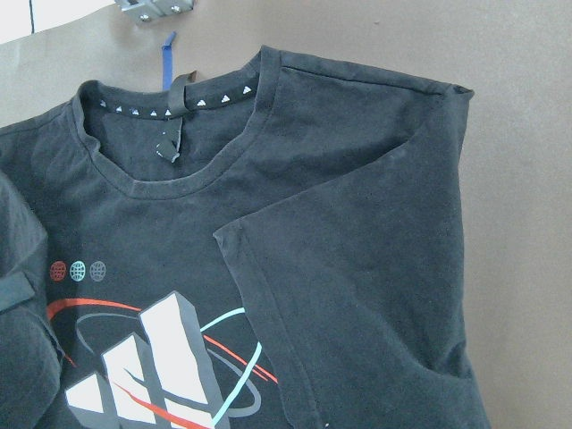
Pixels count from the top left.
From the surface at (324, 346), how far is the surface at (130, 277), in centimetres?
17.6 cm
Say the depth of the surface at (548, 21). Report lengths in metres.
0.266 m
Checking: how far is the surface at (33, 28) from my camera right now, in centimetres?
60.9 cm
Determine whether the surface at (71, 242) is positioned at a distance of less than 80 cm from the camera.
Yes
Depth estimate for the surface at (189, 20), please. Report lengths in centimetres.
36.7 cm
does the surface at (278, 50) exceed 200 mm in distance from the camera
Yes
